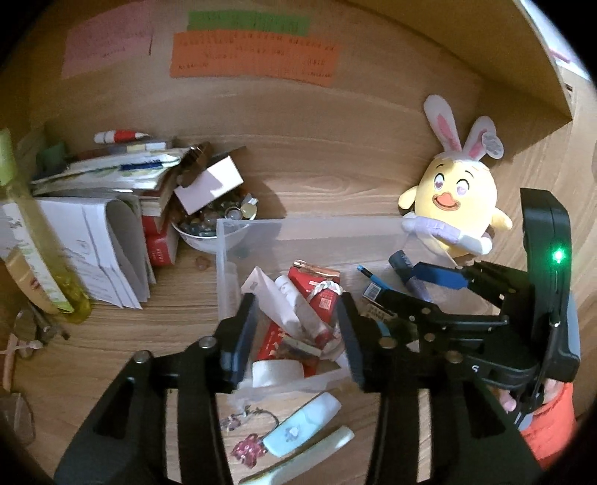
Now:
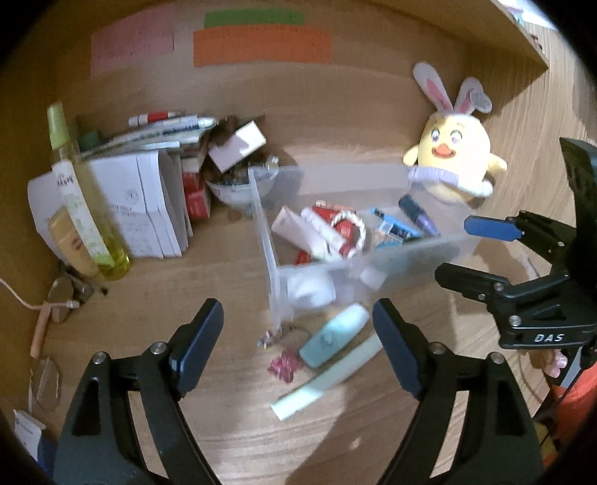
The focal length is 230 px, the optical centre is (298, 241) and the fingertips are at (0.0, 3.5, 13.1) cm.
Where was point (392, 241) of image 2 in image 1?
[377, 311]
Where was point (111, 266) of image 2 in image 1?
[70, 311]
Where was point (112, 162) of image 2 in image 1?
[60, 206]
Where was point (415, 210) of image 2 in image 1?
[407, 270]
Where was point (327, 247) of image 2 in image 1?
[302, 326]
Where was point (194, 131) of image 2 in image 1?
[155, 170]
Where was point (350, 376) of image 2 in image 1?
[314, 466]
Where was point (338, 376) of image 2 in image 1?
[302, 468]
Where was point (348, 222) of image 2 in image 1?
[330, 291]
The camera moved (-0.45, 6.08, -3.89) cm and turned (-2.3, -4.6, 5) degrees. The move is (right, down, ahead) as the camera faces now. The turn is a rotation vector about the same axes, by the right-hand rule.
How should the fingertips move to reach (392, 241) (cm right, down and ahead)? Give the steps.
Same point in image 1: (377, 311)
Lens distortion: too large to triangulate
Depth by eye ≈ 26.4 cm
Right of the camera ≈ 11.6 cm
Down from the camera ≈ 0.0 cm
Offset = (right, down, depth) - fingertips = (11.6, 0.0, 26.4) - (0.0, 3.5, 13.1) = (11.6, -3.5, 13.3) cm
Would the fingertips close on that exact spot? no
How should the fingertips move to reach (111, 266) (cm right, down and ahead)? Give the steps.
Same point in image 1: (70, 311)
Lens distortion: too large to triangulate
Depth by eye ≈ 20.7 cm
Right of the camera ≈ -22.5 cm
Down from the camera ≈ 3.0 cm
Offset = (right, down, depth) - fingertips = (-22.5, 3.0, 20.7) - (0.0, 3.5, 13.1) = (-22.5, -0.5, 7.6) cm
Would the fingertips close on that exact spot? no
